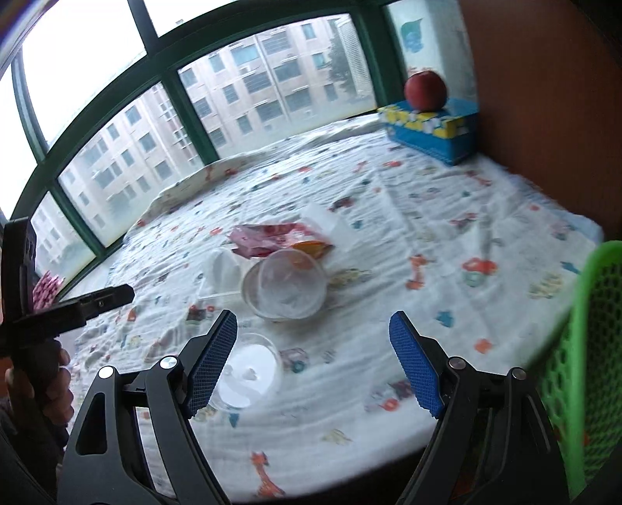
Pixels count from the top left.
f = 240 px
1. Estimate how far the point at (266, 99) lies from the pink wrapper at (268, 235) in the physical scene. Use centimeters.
55.2 centimeters
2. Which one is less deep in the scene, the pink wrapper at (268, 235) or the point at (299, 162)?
The pink wrapper at (268, 235)
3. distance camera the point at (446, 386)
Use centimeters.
6.3 centimeters
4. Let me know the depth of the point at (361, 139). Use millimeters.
571 millimeters
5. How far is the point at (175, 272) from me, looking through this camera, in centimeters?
40.3 centimeters
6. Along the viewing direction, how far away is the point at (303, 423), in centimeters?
16.0 centimeters
